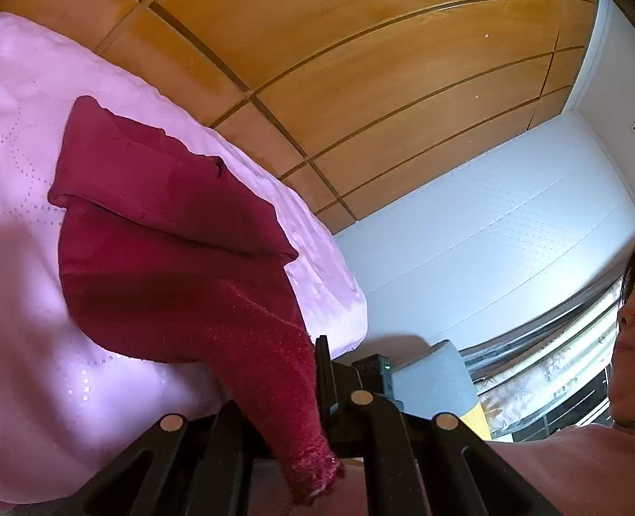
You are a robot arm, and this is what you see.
Locate a white wall and estimate the distance from the camera (m). Return JSON. -> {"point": [485, 224], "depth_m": 1.46}
